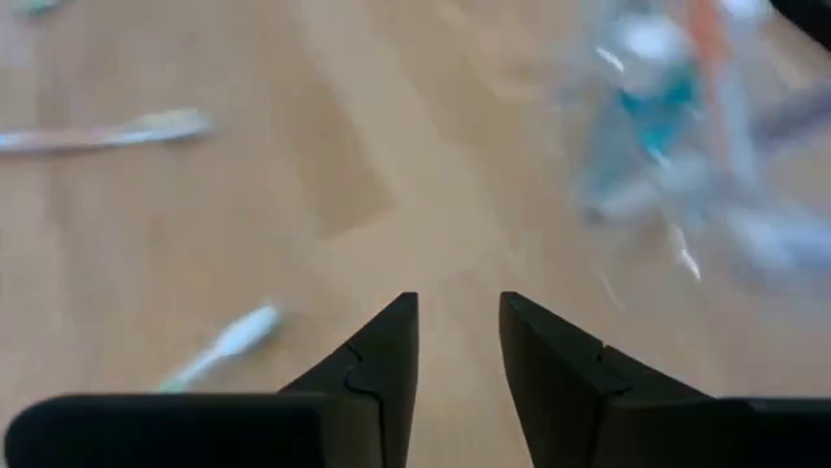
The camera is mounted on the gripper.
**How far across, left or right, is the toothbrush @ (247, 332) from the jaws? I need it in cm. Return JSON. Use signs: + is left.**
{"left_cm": 9.7}

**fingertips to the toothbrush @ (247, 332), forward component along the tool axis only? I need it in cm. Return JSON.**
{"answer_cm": 8.6}

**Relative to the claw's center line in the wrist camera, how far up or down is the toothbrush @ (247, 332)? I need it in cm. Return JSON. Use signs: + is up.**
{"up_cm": -6.5}

